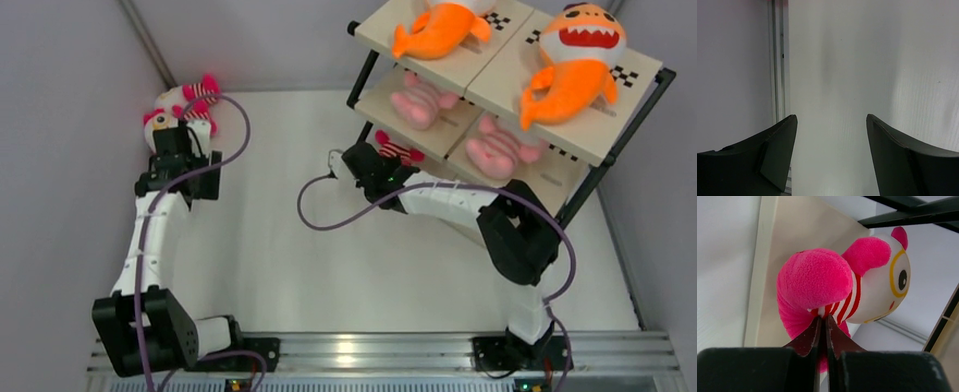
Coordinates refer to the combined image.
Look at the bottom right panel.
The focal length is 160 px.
Input: For the white-faced doll at (861, 290), what's the left/right correction for the gripper?
A) 0.037 meters right
B) 0.037 meters left
Output: A
Input: With 0.2 meters more along my pointing direction, would I still be short of the black shelf tube at (910, 214)?
A) Yes
B) No
Output: B
Input: Where does the black shelf tube at (910, 214) sit, left or right, with respect to the gripper?
A) left
B) right
Output: B
Input: Distance the end effector must still advance to come level with the white-faced doll at (861, 290)?
A) 0.027 meters
B) 0.008 meters
C) 0.015 meters
D) 0.005 meters
Output: A
